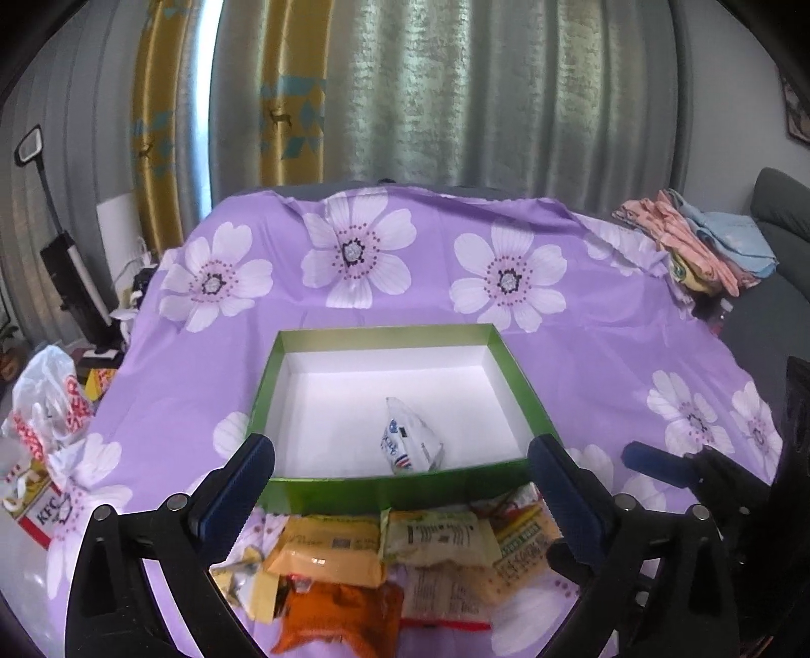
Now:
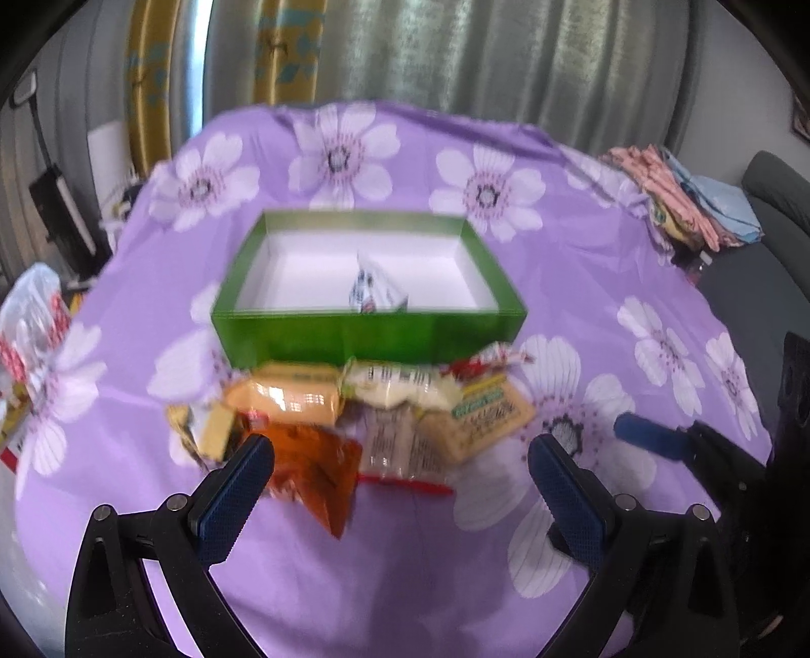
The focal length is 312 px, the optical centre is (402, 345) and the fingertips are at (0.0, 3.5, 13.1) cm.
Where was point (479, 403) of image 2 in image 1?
[516, 544]
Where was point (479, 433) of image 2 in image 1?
[516, 575]
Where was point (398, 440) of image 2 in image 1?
[438, 587]
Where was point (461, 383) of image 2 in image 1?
[498, 530]
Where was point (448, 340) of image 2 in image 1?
[483, 483]
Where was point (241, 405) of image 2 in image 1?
[284, 570]
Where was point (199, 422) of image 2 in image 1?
[244, 585]
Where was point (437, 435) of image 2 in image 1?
[476, 583]
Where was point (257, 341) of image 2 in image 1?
[290, 493]
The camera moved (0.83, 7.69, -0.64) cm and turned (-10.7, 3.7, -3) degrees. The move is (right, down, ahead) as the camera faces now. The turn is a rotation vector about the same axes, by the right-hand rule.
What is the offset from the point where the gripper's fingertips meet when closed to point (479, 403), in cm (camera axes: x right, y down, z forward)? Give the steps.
Same point in image 1: (516, 544)
Lens distortion: too large to triangulate
Depth ≈ 23.8 cm
Right of the camera ≈ 6.1 cm
Down from the camera ≈ 4.6 cm
Offset = (right, down, depth) - fingertips = (6.1, 4.6, 23.8) - (0.0, 3.5, 13.1) = (6.1, 1.1, 10.7) cm
If I closed now, would that point be between the fingertips? no
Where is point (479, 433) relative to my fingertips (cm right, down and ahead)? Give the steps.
Same point in image 1: (516, 575)
Lens distortion: too large to triangulate
Depth ≈ 21.8 cm
Right of the camera ≈ 5.7 cm
Down from the camera ≈ 6.4 cm
Offset = (right, down, depth) - fingertips = (5.7, 6.4, 21.8) - (0.0, 3.5, 13.1) = (5.7, 2.9, 8.7) cm
If I closed now, would that point be between the fingertips? no
